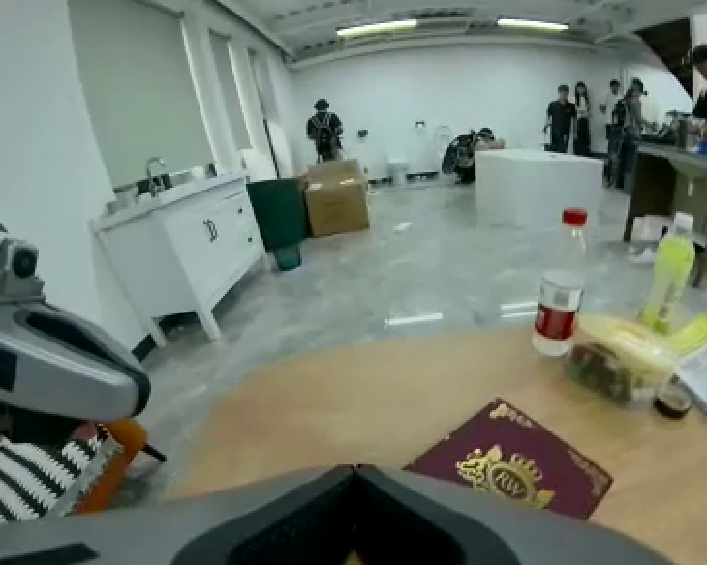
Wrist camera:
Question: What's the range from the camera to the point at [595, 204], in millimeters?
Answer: Its depth is about 2056 mm.

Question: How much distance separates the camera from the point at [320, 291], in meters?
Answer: Roughly 1.864 m from the viewpoint.

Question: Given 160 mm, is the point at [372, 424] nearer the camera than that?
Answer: no

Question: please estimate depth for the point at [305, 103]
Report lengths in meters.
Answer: It's 5.123 m away.

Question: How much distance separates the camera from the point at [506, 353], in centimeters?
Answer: About 43.7 cm from the camera.

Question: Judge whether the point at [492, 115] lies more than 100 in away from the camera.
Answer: yes

